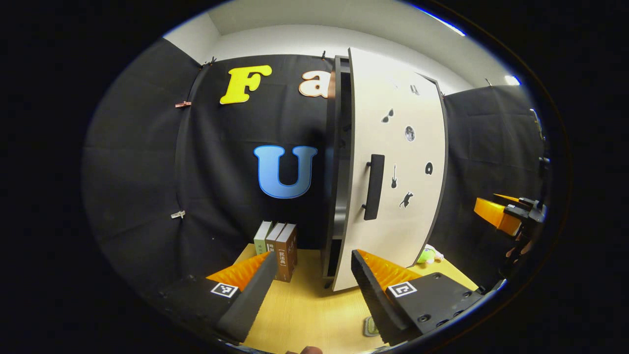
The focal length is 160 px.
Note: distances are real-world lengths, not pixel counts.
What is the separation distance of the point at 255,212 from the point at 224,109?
2.217 feet

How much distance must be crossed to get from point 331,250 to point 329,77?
1.04 metres

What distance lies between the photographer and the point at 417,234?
1.309 ft

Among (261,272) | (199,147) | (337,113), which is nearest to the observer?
(261,272)

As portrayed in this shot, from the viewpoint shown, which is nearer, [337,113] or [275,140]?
[337,113]

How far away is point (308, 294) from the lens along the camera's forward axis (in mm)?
467

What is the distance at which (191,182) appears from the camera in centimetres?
66.6

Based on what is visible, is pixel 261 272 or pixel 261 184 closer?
pixel 261 272

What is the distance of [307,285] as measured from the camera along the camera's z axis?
0.52 metres

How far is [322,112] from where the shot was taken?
0.81 m

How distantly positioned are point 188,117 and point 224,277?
965 millimetres

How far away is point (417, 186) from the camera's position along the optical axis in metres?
0.36

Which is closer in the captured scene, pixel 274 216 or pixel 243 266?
pixel 243 266

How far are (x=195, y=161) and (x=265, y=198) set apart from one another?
1.522 feet

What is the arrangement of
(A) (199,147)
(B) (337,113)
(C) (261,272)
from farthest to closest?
(A) (199,147), (B) (337,113), (C) (261,272)

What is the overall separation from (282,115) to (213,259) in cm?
109.5

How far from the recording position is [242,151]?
0.75m

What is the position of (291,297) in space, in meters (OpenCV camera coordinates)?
(-0.083, 0.520, 0.443)

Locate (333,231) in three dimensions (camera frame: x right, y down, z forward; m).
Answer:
(0.061, 0.173, 0.436)

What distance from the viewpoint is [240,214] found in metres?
0.78

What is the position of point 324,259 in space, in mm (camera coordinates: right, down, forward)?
(38, 312, 472)

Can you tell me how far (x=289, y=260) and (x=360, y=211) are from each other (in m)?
0.40

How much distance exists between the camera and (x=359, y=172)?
312 millimetres
